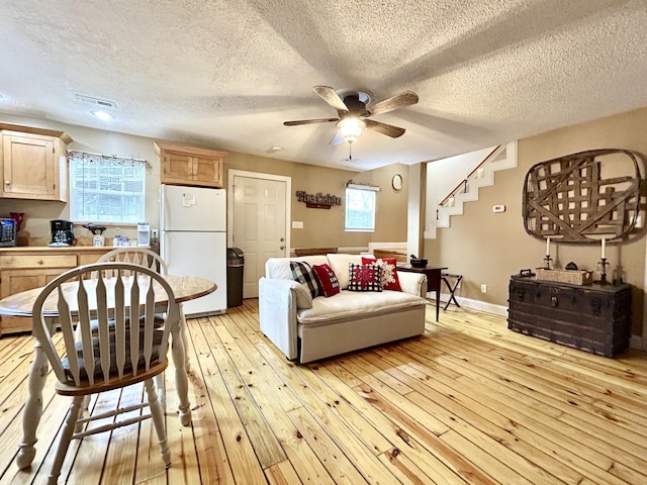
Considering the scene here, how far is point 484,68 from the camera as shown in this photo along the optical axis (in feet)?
7.10

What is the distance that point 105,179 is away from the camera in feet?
12.2

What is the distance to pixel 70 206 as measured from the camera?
3.54 meters

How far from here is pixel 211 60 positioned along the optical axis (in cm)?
212

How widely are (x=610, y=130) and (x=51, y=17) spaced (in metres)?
4.84

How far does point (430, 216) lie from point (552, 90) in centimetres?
259

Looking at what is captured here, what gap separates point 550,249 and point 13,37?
5275mm

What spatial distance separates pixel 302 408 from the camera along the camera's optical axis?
1849mm

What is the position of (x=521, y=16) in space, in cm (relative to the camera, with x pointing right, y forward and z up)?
(115, 166, 132)

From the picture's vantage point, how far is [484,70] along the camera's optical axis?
2.19 meters

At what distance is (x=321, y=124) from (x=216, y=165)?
1.61m

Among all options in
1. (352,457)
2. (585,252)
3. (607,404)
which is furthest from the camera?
(585,252)

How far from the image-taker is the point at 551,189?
3398 millimetres

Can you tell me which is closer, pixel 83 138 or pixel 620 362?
pixel 620 362

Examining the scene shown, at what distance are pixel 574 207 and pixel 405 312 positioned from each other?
91.0 inches

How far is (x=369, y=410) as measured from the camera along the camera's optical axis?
1.83 meters

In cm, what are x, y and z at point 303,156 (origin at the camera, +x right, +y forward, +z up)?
(-33, 469, 143)

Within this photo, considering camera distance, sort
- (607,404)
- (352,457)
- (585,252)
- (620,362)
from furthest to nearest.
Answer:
(585,252) → (620,362) → (607,404) → (352,457)

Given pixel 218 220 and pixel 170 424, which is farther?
pixel 218 220

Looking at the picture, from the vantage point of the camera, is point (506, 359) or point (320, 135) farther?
point (320, 135)

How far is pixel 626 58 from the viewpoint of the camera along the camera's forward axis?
200cm

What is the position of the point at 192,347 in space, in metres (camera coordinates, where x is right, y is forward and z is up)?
(-1.29, 2.81, -1.03)

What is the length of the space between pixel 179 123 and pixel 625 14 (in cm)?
386
